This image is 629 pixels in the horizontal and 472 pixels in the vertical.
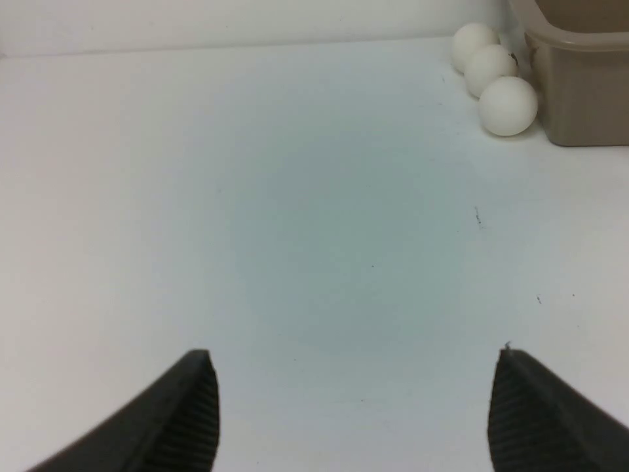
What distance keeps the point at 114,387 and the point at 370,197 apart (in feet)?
0.643

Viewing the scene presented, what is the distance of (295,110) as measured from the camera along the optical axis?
49.0 cm

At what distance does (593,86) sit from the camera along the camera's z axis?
36.8 centimetres

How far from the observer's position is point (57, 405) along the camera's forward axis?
0.943 ft

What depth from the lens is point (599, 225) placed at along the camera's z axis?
36.0 centimetres

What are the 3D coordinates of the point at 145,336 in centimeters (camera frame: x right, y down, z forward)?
(-8.9, 5.3, 31.7)

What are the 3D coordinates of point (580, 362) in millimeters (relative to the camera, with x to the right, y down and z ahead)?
(132, 62, 287)

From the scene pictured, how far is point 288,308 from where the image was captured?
324mm

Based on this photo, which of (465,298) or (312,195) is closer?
(465,298)

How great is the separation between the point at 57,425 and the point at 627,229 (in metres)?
0.334

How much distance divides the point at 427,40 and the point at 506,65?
0.146 metres

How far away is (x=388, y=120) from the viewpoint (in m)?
0.472

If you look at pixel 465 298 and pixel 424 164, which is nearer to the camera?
pixel 465 298

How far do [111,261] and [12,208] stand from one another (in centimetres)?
9.9

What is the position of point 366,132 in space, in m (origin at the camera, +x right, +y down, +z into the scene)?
(0.041, -0.081, 0.459)

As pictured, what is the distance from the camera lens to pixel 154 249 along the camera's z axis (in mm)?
369

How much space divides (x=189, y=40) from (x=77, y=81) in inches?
4.46

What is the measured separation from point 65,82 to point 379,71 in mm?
285

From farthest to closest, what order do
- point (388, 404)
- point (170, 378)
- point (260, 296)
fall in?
point (260, 296)
point (388, 404)
point (170, 378)

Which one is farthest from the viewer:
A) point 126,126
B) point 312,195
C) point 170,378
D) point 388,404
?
point 126,126

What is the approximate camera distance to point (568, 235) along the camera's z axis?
1.167 feet

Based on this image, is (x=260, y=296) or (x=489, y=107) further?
(x=489, y=107)

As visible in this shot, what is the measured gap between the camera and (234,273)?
349mm
